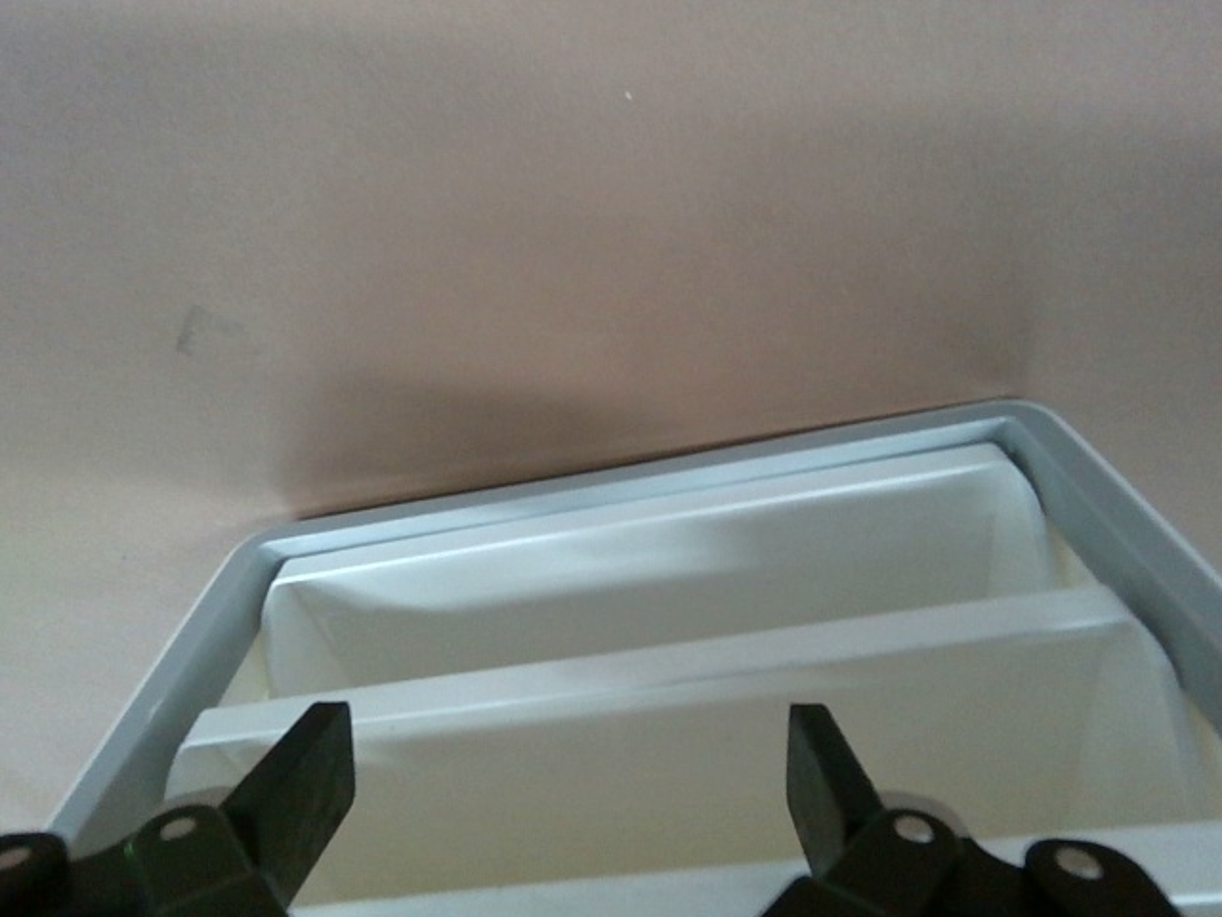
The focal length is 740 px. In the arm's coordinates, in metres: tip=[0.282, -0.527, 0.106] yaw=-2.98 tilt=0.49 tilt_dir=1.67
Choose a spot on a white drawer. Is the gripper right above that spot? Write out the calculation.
White drawer: at (650, 574)
Going straight down, the gripper lands at: (594, 479)
Gap right in the image ≈ 0.019 m
Gap up in the image ≈ -0.031 m
Image right, in the arm's axes = (cos(yaw), sin(yaw)) = (cos(-2.98), sin(-2.98)) = (-0.987, -0.161)
Image up, in the arm's axes = (-sin(yaw), cos(yaw)) = (0.161, -0.987)
Move = gap right × image right + gap up × image up = 0.019 × (-0.987, -0.161) + (-0.031) × (0.161, -0.987) = (-0.024, 0.028) m
Target = tip + move = (0.282, -0.527) + (-0.024, 0.028) = (0.258, -0.499) m
Length of the move = √((-0.024)² + 0.028²) = 0.037 m
Lined up (within 0.02 m)? 0.037 ≥ 0.02, so no
